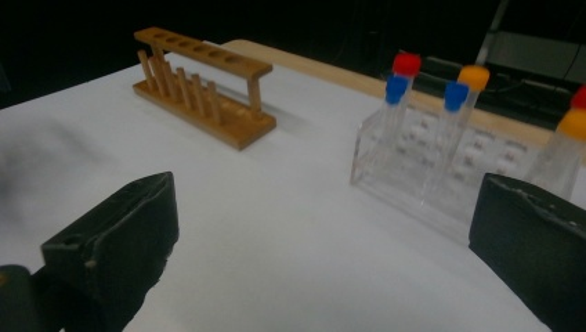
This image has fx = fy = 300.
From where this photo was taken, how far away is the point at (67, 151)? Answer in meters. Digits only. 0.365
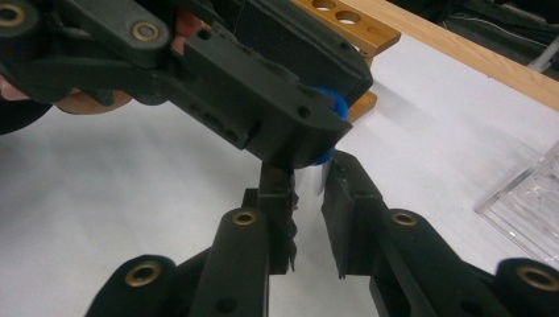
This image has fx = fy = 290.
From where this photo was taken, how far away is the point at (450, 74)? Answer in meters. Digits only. 0.346
